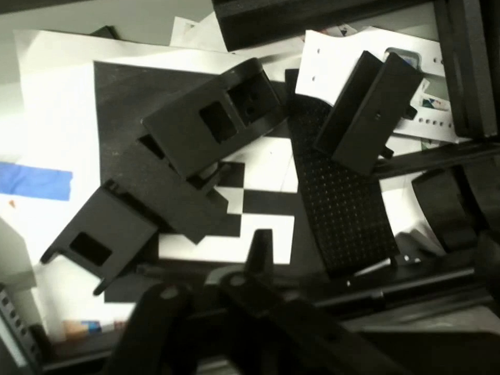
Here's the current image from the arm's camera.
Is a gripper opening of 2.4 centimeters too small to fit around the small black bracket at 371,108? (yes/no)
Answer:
Yes
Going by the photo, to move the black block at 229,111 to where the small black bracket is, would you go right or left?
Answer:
Right
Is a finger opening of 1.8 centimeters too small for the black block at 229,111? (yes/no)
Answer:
Yes
